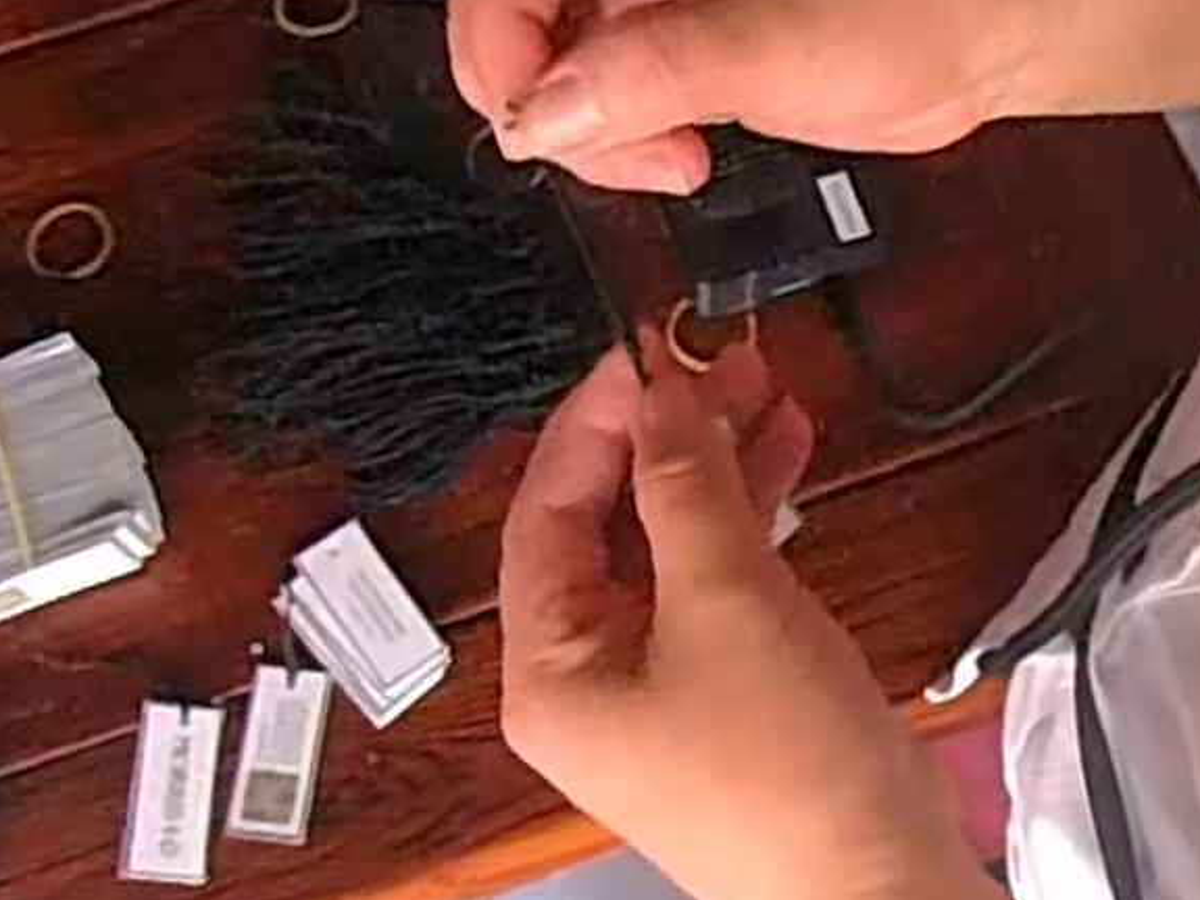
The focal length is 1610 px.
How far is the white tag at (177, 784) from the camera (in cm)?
53.5
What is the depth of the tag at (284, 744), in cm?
54.0
